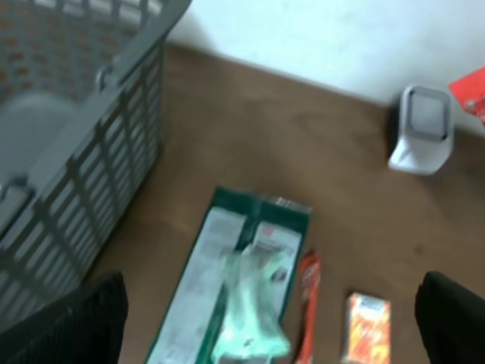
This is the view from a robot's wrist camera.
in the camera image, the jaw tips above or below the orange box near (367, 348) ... Above.
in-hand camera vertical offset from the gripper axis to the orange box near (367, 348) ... Down: 307 millimetres.
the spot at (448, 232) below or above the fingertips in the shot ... Above.
